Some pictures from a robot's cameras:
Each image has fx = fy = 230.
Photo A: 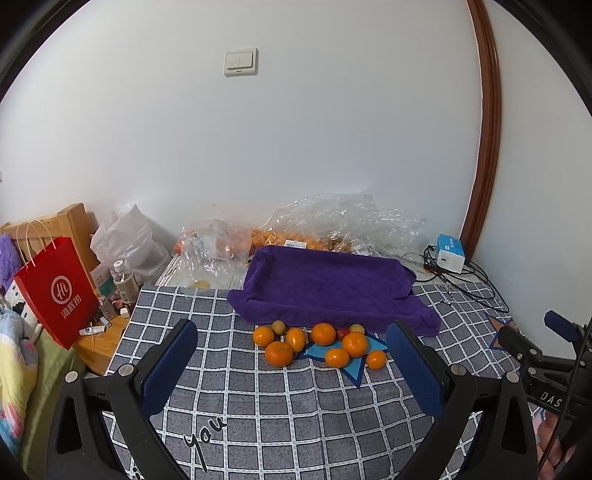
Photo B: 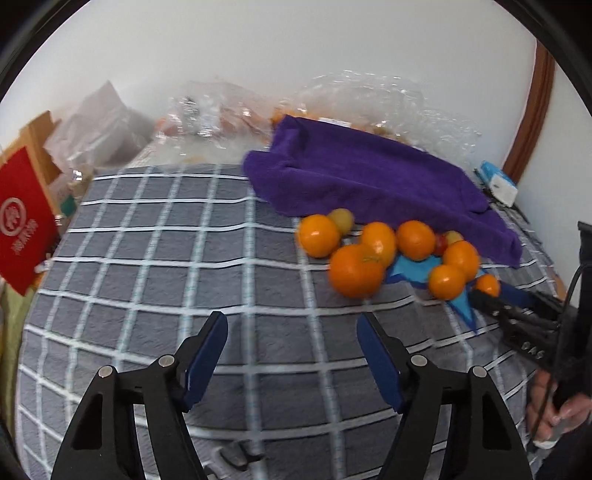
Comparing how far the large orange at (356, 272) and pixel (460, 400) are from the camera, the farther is the large orange at (356, 272).
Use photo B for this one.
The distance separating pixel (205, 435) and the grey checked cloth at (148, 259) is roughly 14 cm.
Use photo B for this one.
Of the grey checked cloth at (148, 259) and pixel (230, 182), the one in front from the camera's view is the grey checked cloth at (148, 259).
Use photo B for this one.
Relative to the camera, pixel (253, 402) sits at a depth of 10 cm.
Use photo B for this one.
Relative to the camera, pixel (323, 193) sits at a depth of 20 cm.
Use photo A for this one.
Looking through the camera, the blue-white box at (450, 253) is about 54 cm away.
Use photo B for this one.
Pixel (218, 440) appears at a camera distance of 9 cm.
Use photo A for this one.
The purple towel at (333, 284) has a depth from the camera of 49 cm.
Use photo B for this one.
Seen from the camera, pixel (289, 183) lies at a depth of 19 cm.
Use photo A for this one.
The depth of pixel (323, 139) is 55 cm.
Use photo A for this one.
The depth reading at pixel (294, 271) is 52 cm.
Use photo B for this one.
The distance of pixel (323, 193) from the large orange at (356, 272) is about 8 cm.
